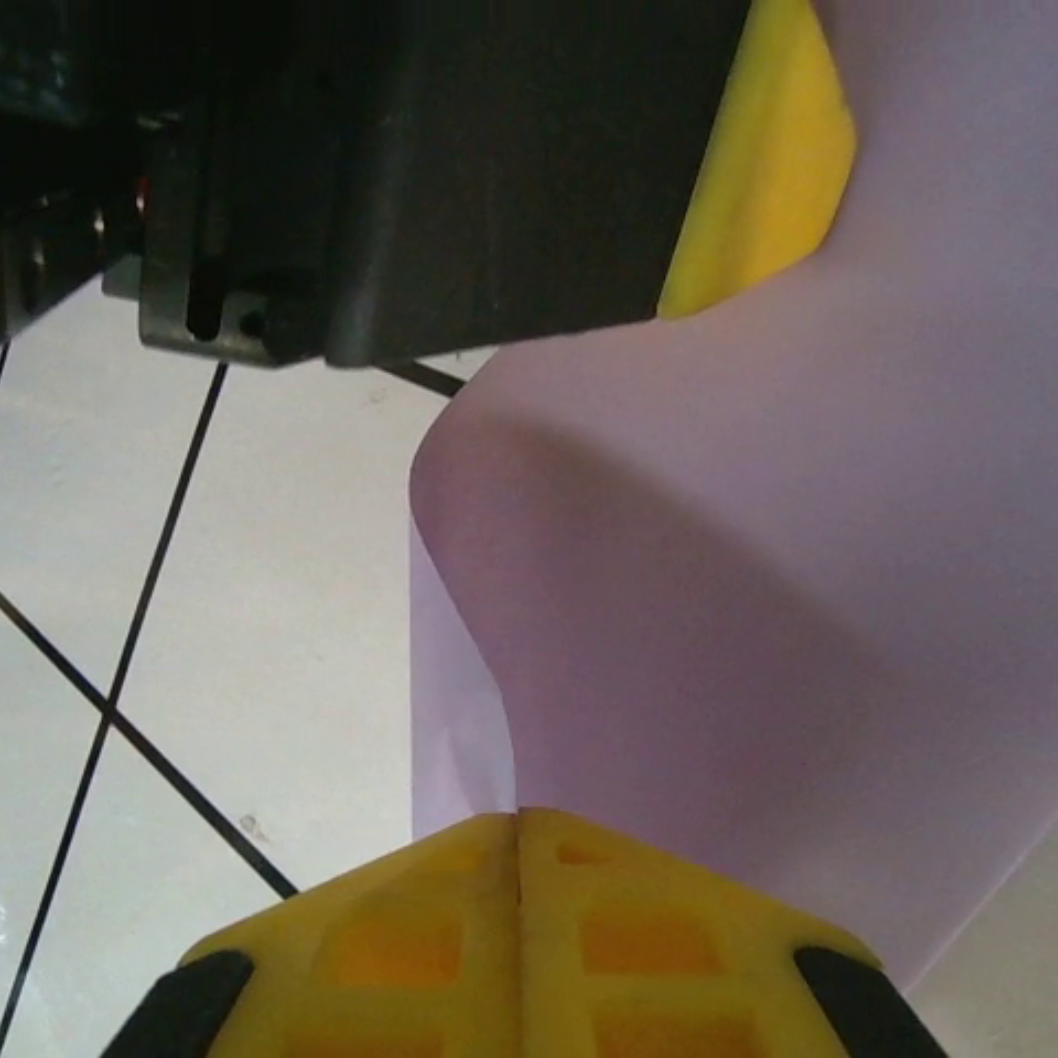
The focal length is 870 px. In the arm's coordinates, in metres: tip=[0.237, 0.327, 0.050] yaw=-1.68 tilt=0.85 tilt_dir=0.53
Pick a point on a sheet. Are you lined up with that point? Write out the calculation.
Sheet: at (851, 552)
Where the gripper would land, going straight down: (669, 816)
Error right in the picture ≈ 0.028 m
Error up in the picture ≈ 0.034 m
Picture right, in the arm's axes = (cos(yaw), sin(yaw)) = (cos(-1.68), sin(-1.68)) = (-0.109, -0.994)
Picture up, in the arm's axes = (-sin(yaw), cos(yaw)) = (0.994, -0.109)
Move = error right × picture right + error up × picture up = 0.028 × (-0.109, -0.994) + 0.034 × (0.994, -0.109) = (0.031, -0.032) m
Goal = tip + move = (0.237, 0.327) + (0.031, -0.032) = (0.268, 0.295) m
Length of the move = √(0.031² + (-0.032)²) = 0.045 m
Lined up (within 0.02 m)? 0.045 ≥ 0.02, so no
